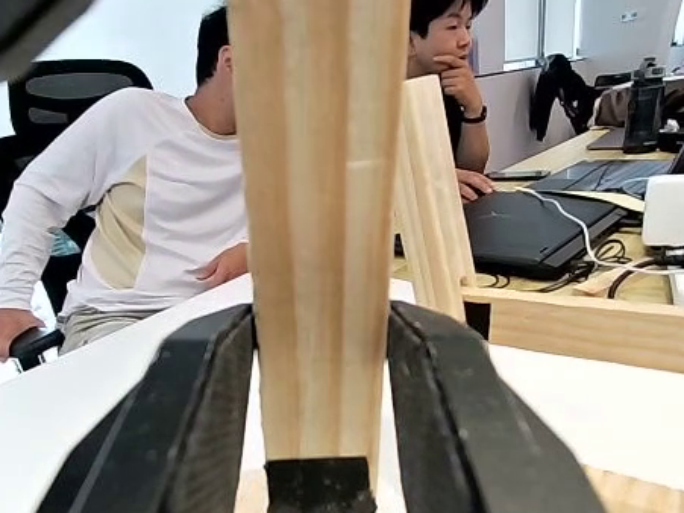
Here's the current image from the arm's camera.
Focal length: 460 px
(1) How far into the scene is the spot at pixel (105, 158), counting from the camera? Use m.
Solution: 0.940 metres
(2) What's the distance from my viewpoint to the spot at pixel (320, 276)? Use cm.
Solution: 9.2 centimetres
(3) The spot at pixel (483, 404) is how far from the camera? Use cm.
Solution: 6.2 centimetres
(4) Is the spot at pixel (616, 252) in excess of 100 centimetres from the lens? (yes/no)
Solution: No
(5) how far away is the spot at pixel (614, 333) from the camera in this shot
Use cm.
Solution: 18.5 centimetres
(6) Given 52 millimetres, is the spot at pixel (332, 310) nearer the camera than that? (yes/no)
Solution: No
